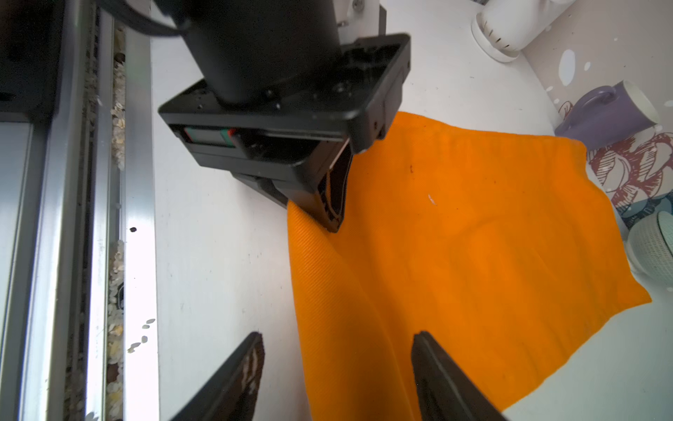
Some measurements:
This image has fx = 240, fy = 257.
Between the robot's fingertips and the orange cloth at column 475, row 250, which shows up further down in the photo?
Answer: The robot's fingertips
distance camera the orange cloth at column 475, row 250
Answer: 0.245 m
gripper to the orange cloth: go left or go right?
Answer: Right
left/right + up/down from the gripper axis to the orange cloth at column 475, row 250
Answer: Right: 0.142 m / down: 0.058 m
